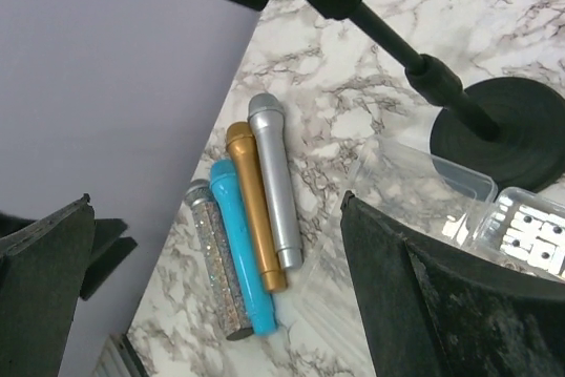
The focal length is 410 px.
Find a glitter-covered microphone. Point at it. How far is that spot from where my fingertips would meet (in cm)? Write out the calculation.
Where the fingertips would meet: pixel (216, 208), depth ≈ 14.9 cm
Glitter-covered microphone: pixel (229, 306), depth ≈ 49.7 cm
Forward = object depth − fingertip depth = 49.7 − 14.9 = 34.8 cm
Right of the fingertips ≈ 0.1 cm
Down from the fingertips ≈ 16.4 cm
Straight-line distance = √(forward² + right² + down²) = √(34.8² + 0.1² + 16.4²) = 38.5 cm
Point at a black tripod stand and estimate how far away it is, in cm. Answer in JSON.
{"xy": [500, 127], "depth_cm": 34.1}
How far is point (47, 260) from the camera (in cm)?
11.2
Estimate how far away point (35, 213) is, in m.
0.611
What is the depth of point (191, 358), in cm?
56.5
